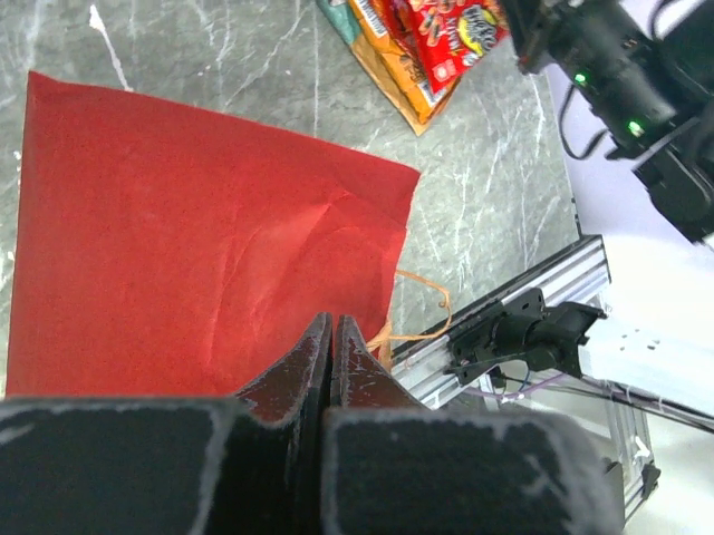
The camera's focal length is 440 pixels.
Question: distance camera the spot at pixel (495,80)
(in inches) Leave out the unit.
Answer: 24.7

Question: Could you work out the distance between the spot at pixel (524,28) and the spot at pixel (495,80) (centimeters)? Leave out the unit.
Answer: 26.2

